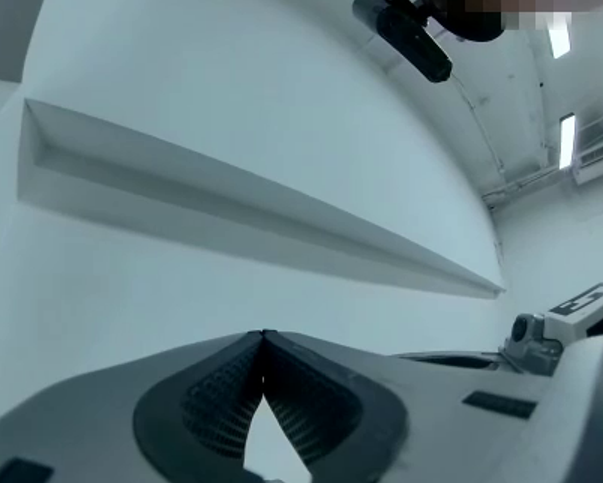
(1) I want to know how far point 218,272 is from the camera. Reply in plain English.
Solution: The depth of point 218,272 is 0.508 m.
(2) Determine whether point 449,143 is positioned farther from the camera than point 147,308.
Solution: yep
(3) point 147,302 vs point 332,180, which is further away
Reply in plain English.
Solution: Of the two, point 147,302 and point 332,180, the farther is point 332,180.
